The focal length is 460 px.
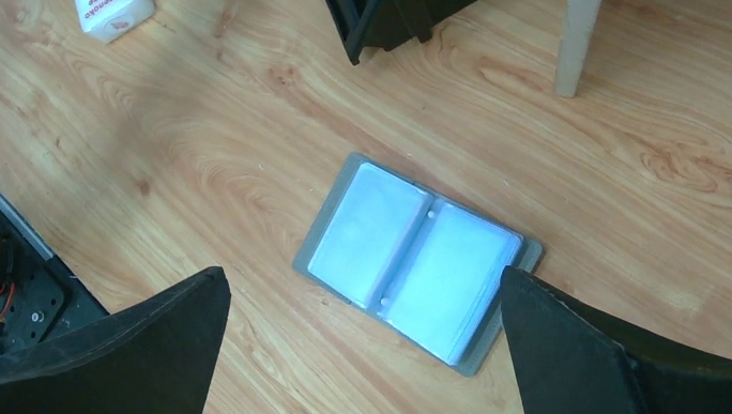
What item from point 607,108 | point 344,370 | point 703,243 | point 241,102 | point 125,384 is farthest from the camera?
point 241,102

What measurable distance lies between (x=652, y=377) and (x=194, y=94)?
42.8cm

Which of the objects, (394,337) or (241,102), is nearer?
(394,337)

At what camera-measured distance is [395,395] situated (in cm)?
32.7

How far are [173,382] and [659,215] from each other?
298 mm

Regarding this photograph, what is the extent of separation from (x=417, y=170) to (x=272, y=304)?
15.8 centimetres

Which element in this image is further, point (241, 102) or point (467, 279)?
point (241, 102)

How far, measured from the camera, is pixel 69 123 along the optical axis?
0.472 metres

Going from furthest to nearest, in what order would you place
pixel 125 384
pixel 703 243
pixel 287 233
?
pixel 287 233 → pixel 703 243 → pixel 125 384

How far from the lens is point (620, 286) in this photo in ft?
0.955

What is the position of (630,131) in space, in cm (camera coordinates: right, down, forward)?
(17.4, -5.0, 30.2)

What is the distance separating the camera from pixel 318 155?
1.228ft

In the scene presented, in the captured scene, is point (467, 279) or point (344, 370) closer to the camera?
point (467, 279)

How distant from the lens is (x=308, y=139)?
379 millimetres

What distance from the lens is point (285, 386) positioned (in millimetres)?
356

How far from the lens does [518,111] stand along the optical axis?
0.327 meters

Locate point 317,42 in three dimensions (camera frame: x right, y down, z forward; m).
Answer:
(-0.041, -0.137, 0.388)

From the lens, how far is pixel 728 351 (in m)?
0.268

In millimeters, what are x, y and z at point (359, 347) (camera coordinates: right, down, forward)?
(-5, 105, 341)

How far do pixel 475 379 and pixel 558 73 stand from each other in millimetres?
207

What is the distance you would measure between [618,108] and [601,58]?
0.037m

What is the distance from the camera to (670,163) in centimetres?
29.2

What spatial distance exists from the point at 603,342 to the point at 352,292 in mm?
261
